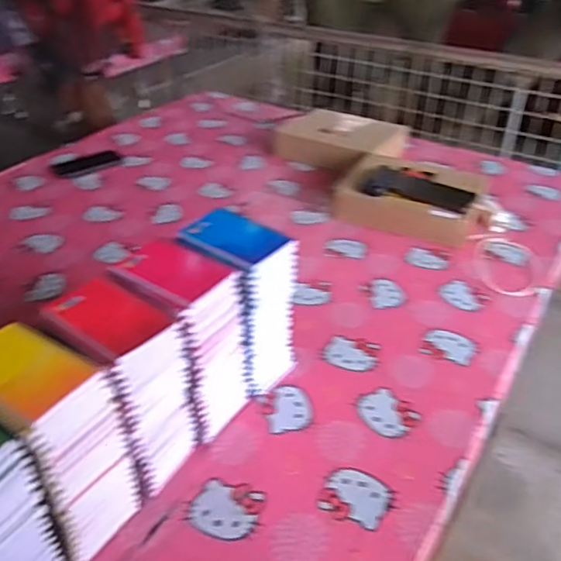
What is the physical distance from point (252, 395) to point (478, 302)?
44.5cm

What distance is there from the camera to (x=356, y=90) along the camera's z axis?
1.798 meters

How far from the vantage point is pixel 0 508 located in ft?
1.663

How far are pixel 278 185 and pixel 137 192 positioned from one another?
1.140 feet

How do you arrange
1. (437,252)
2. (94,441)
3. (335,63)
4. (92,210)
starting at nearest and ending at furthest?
(94,441) → (437,252) → (92,210) → (335,63)

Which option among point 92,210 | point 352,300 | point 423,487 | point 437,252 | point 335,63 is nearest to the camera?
point 423,487

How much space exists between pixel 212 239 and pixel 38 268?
1.747 feet

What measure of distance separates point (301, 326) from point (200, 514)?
0.360m

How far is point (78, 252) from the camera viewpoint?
117.3 centimetres

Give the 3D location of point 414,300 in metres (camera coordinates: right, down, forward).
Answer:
(0.237, 0.035, 1.033)

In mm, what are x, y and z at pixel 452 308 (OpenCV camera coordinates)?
(298, 49, 1011)

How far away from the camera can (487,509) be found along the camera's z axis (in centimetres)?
170.2

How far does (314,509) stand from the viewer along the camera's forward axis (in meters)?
0.690

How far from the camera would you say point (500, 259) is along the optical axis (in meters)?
1.110

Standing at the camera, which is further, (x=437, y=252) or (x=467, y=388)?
(x=437, y=252)

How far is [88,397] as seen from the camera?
1.810 ft

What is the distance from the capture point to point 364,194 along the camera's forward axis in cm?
121.9

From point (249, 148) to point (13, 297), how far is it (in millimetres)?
811

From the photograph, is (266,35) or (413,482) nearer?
(413,482)

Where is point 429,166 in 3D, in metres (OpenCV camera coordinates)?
(0.344, -0.262, 1.350)

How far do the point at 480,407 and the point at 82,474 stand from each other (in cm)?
54.2

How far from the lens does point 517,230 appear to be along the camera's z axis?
1.216 m

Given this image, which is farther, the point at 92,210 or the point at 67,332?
the point at 92,210
